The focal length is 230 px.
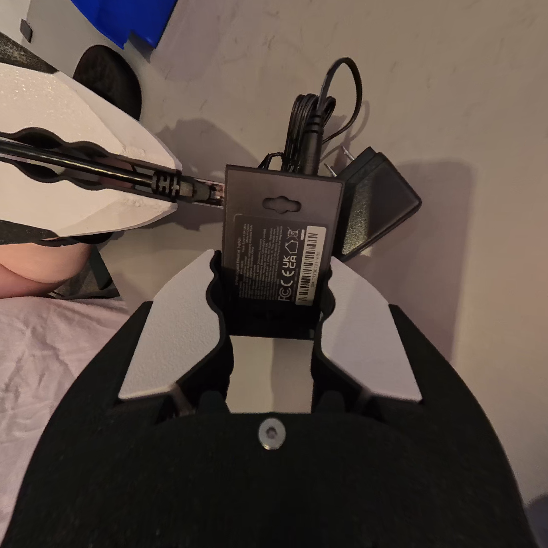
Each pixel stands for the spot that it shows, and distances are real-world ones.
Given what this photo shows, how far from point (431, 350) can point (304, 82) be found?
7.41 inches

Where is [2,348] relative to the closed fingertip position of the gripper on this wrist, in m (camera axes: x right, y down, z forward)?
(-0.307, 0.095, 0.118)

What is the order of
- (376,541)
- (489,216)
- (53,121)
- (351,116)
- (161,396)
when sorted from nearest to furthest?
(376,541)
(161,396)
(53,121)
(489,216)
(351,116)

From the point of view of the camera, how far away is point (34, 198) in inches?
4.09

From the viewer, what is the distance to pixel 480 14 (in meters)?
0.119

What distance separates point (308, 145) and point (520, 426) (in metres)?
0.178

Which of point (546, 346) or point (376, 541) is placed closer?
point (376, 541)

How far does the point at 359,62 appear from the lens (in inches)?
5.81

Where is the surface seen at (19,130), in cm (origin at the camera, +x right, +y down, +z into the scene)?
(-10.8, -6.1, 9.8)

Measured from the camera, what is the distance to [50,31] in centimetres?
34.3

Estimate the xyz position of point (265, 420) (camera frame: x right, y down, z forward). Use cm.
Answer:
(-0.2, 3.2, 5.1)

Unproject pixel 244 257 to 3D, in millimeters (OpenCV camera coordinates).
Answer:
(-14, -8, 108)

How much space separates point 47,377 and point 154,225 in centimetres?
21.8

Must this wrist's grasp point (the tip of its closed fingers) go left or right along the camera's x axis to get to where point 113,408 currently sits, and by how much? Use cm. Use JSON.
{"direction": "left", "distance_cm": 3.8}

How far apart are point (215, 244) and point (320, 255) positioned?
0.128m

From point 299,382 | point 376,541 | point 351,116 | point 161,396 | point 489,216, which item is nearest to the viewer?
point 376,541

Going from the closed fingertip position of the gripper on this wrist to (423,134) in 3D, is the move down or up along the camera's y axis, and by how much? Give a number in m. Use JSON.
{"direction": "up", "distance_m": 0.071}

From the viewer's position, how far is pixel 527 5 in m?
0.111

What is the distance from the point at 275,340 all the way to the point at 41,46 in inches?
22.61

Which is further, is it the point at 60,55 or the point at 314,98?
the point at 60,55

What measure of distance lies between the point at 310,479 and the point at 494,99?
183 mm

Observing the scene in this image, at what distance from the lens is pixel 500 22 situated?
0.381 ft

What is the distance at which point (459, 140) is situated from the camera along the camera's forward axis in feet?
0.412

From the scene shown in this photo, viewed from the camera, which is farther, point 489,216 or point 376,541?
point 489,216

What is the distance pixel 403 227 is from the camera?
14.0 cm

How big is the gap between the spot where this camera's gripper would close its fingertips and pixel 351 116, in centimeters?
10.7

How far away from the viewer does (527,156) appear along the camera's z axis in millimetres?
114
